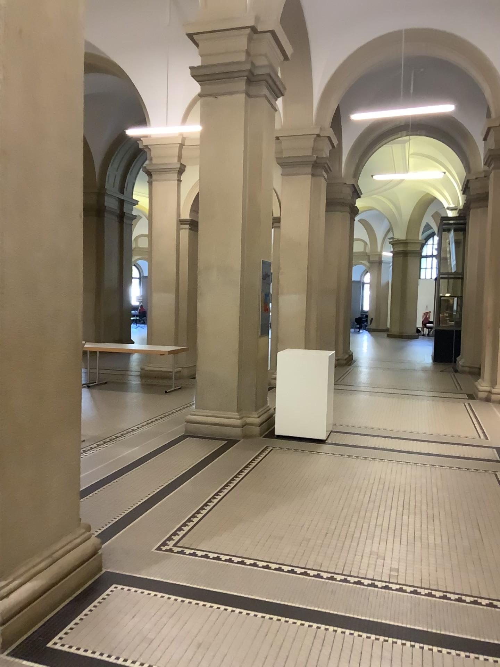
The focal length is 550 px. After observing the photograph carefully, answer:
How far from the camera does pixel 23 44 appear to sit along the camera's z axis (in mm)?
2549

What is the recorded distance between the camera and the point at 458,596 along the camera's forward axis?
9.77 ft

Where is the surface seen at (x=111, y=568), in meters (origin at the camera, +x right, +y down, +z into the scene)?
(-0.79, 1.40, 3.20)

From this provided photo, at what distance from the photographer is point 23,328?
2605mm

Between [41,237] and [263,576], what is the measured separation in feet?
7.24

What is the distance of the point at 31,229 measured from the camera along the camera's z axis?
2627mm

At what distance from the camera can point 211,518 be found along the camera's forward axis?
3.93m

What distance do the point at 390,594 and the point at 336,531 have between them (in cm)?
81

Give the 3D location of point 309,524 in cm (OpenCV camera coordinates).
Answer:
(43, 139, 389)

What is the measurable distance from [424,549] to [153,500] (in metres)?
1.97

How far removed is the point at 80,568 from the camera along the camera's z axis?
2994 mm

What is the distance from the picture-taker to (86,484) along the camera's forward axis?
4.43m

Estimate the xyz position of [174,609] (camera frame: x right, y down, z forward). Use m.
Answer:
(-0.38, 1.44, 2.80)

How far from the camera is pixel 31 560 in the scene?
2.68 m

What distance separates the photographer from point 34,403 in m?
2.70
